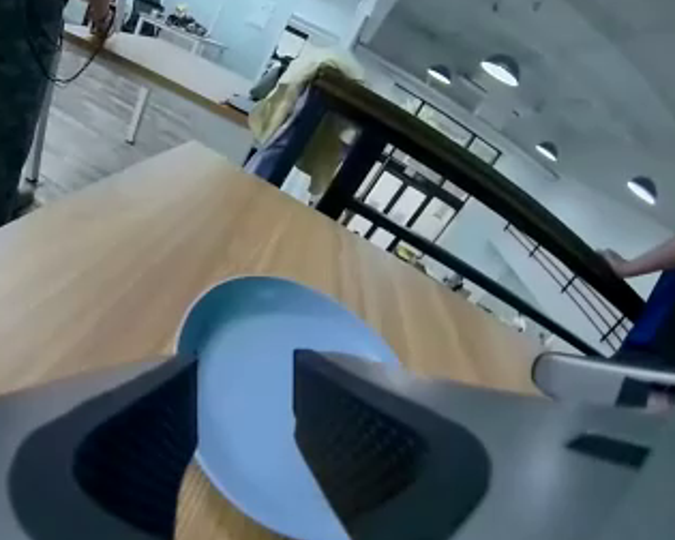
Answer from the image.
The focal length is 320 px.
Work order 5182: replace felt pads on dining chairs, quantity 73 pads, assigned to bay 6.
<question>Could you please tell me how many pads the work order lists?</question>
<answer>73 pads</answer>
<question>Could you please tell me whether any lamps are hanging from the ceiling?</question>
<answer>Yes, there are.</answer>
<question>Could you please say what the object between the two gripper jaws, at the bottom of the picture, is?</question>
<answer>It is a light blue plate.</answer>
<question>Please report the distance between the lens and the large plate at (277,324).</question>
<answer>34.3 centimetres</answer>
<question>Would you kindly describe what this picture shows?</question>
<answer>A gripper is held over a light blue plate on a wooden table, with a dark-framed chair, people partly in view and a bright room with hanging lamps behind.</answer>
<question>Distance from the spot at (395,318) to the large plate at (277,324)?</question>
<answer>22.6 centimetres</answer>
